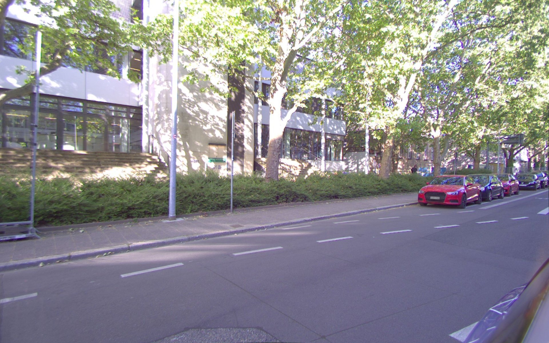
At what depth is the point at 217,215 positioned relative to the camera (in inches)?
345

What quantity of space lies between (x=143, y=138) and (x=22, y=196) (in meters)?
10.1

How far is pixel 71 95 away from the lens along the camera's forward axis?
17.2 metres

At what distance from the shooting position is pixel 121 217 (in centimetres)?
739

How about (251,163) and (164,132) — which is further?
(251,163)

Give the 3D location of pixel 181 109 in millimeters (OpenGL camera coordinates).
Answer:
(-5209, 3350, -16658)

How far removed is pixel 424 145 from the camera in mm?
46145

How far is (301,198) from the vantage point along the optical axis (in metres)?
11.6

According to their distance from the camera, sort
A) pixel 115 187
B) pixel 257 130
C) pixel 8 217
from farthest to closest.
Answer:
pixel 257 130, pixel 115 187, pixel 8 217

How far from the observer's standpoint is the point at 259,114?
21439 mm

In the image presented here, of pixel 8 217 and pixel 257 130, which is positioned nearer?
pixel 8 217

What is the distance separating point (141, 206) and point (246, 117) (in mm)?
12625

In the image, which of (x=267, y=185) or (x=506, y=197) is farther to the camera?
(x=506, y=197)

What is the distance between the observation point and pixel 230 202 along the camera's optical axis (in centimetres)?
948

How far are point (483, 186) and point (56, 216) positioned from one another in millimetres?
17181

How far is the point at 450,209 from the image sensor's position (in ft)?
36.4

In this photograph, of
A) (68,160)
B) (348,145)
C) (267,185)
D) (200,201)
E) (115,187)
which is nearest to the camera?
(115,187)

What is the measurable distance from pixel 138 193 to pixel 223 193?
2.65m

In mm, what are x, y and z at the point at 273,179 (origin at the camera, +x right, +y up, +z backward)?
(101, -431, -11448)

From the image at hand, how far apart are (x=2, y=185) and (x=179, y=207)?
13.5ft

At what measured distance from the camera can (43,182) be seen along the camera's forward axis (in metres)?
7.76

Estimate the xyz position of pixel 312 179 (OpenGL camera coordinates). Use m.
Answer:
(2.04, -0.54, -14.01)

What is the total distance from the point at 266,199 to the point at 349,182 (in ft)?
19.3
